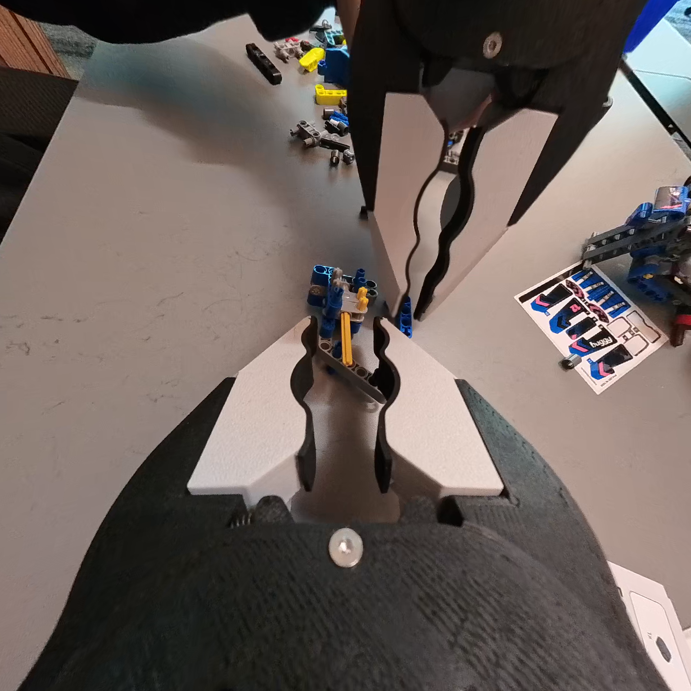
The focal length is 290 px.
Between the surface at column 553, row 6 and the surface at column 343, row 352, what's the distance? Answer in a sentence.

My estimate is 5.3 inches.

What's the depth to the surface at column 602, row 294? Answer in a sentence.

The depth is 8.4 inches.

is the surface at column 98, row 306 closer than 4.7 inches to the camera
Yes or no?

No.

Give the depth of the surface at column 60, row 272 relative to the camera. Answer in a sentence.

That's 6.6 inches.

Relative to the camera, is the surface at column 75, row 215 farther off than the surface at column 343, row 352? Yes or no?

Yes.

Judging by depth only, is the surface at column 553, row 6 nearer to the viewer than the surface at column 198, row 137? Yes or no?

Yes.

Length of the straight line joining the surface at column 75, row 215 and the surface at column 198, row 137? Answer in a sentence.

I'd say 4.2 inches.

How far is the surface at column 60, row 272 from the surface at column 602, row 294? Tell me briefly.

About 14.1 inches.

